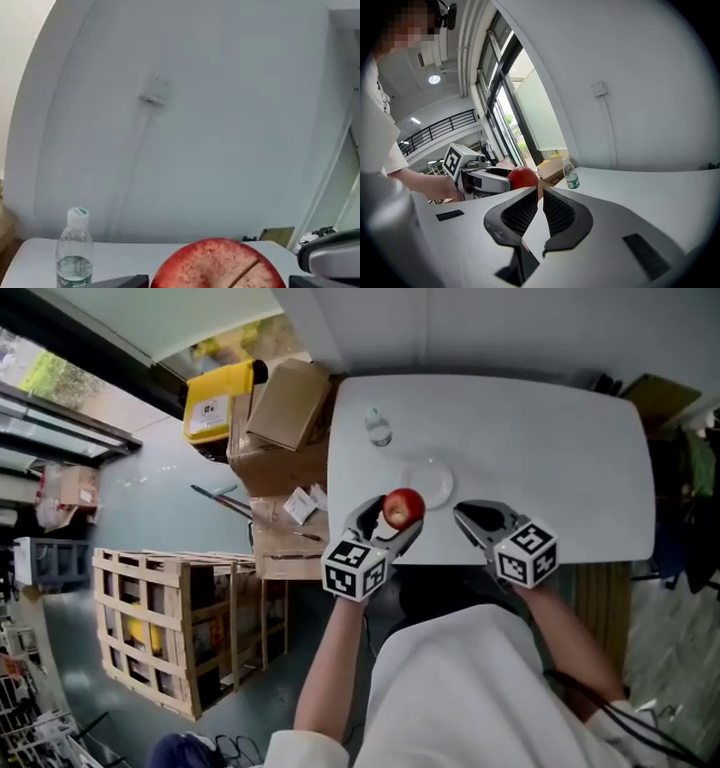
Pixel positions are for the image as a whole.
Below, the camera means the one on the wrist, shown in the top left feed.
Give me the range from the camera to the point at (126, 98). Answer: Around 23 inches
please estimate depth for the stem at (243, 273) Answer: Around 3 inches
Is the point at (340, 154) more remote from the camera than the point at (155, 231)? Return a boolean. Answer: True
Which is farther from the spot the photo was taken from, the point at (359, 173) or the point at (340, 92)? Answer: The point at (359, 173)
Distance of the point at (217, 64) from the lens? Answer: Around 27 inches
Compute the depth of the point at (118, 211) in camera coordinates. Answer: Around 24 inches
